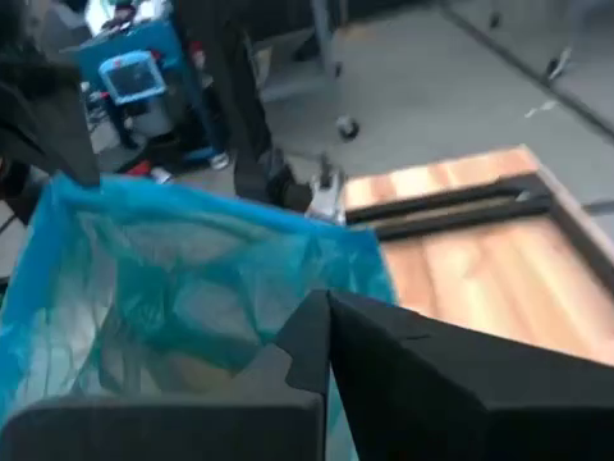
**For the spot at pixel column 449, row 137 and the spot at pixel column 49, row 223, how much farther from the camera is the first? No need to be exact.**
2.1 meters

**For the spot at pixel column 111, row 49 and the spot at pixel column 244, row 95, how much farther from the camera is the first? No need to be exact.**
1.7 meters

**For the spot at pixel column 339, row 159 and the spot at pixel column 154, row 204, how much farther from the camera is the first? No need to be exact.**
2.1 meters

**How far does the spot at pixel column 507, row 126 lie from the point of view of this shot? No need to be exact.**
2.3 meters

